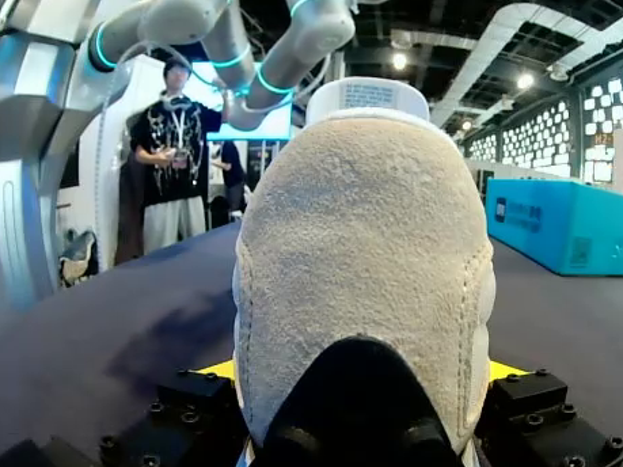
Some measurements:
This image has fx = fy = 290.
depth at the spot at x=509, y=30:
3.14m
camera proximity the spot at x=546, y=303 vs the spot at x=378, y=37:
the spot at x=546, y=303
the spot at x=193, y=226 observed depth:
1.60m
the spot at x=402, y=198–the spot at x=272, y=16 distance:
6.22m
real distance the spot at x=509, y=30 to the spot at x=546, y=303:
5.61m
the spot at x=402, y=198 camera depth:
0.06m
